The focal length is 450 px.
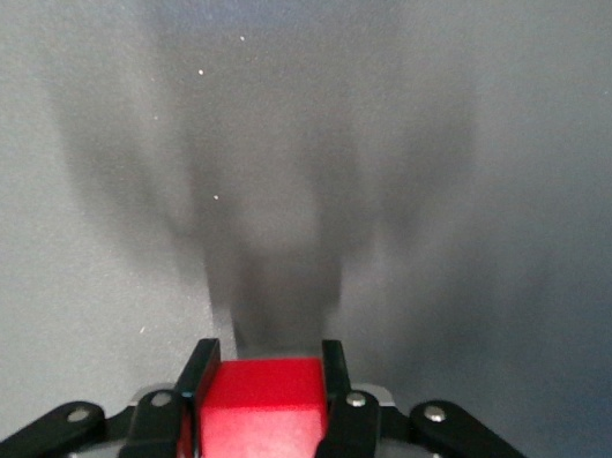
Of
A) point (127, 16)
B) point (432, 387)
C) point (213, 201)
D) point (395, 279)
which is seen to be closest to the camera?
point (127, 16)

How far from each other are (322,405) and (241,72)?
0.348 ft

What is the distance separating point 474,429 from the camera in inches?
4.16

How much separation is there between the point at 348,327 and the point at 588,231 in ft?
0.358

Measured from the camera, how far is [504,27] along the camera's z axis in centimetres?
15.7

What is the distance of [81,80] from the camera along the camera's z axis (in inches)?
5.49

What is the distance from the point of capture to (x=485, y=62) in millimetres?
160

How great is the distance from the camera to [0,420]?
0.175m

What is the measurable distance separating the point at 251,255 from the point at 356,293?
0.151 feet

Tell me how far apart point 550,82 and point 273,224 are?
0.380 feet

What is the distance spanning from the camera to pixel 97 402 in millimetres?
180

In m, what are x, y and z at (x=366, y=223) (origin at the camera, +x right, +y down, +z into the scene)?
(0.023, -0.002, 0.173)

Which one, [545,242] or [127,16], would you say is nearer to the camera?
[127,16]

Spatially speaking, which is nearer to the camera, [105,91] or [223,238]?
[105,91]

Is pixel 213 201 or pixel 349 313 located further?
pixel 349 313

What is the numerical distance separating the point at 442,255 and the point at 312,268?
0.176 feet

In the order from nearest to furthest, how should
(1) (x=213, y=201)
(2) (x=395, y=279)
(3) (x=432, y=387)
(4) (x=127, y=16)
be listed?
(4) (x=127, y=16) → (1) (x=213, y=201) → (2) (x=395, y=279) → (3) (x=432, y=387)

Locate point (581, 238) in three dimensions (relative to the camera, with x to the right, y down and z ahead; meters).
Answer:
(0.116, 0.004, 0.192)

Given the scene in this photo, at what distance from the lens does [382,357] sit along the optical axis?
7.69 inches

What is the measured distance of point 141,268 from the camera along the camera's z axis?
16.4 centimetres

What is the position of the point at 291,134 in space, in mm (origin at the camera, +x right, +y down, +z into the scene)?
(-5, -33, 157)

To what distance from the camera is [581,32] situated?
162mm

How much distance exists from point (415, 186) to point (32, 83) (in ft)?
0.449
